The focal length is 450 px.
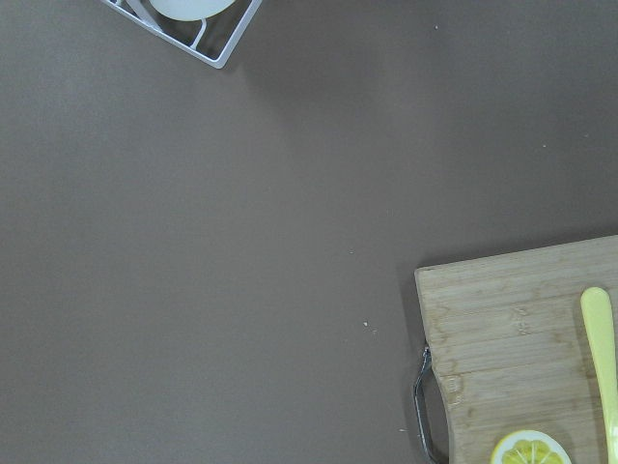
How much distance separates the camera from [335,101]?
38.2cm

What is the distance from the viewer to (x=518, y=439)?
332mm

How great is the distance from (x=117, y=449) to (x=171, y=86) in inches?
12.28

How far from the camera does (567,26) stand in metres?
0.374

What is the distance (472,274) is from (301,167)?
16.3 cm

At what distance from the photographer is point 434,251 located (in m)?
0.370

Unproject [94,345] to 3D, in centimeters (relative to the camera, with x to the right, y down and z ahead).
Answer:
(-18.3, 9.4, 38.1)

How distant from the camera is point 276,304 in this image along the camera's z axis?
375 millimetres

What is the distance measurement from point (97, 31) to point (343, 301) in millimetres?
320

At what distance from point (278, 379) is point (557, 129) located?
1.014 feet

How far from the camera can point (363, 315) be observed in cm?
37.0

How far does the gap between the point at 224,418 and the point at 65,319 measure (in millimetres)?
160

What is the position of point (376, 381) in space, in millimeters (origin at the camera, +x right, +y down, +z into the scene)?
(54, 119, 366)

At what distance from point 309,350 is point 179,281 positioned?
0.407 ft

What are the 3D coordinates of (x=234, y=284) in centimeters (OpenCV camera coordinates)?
(-6.3, 4.2, 37.8)

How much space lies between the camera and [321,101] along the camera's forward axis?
38.2 cm

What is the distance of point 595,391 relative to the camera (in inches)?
13.36

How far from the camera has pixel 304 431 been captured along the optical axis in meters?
0.367
